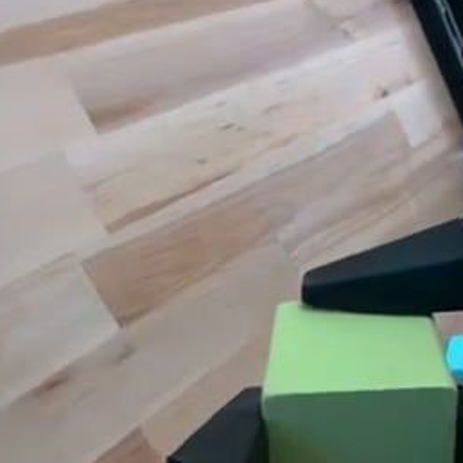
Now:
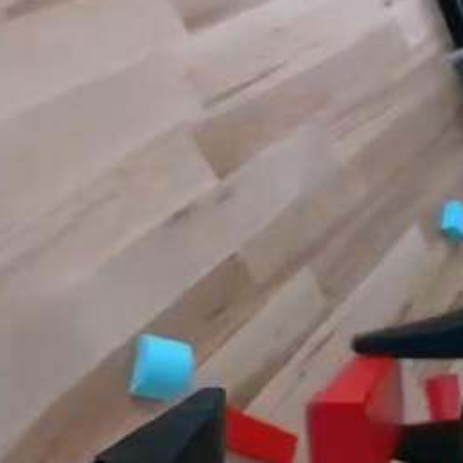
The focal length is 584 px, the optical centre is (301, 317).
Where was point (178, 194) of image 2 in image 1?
[51, 354]
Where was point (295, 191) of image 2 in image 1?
[236, 336]
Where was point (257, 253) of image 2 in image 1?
[170, 428]
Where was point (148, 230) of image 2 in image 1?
out of view
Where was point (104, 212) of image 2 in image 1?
out of view
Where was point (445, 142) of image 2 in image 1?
hidden
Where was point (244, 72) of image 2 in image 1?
[175, 183]
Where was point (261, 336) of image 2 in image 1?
out of view
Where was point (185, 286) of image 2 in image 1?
out of view
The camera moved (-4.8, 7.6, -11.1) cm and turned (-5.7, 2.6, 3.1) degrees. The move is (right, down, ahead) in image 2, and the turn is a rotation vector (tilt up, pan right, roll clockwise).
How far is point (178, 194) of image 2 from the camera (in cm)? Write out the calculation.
Match in image 1: (51, 354)
Lens distortion: small
With the camera's turn undone = (51, 354) rotated by (5.7, -2.6, -3.1) degrees = (21, 310)
Parallax in x = 21 - 178 = -157 px
Pixels from centre = 21 - 301 = -280 px
Depth = (focal length × move right - pixels from centre × move ahead) / parallax = (584 × (-4.8) - (-280) × (-11.1)) / (-157) = (-2803.2 - 3108) / (-157) = -5911.2 / (-157) = 37.7 cm
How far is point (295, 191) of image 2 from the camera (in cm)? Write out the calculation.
Match in image 1: (236, 336)
Lens distortion: small
With the camera's turn undone = (236, 336) rotated by (5.7, -2.6, -3.1) degrees = (208, 282)
Parallax in y = 282 - 191 = 91 px
Pixels from centre = 282 - 317 = -35 px
Depth = (focal length × move down - pixels from centre × move ahead) / parallax = (584 × 7.6 - (-35) × (-11.1)) / 91 = (4438.4 - 388.5) / 91 = 4049.9 / 91 = 44.5 cm
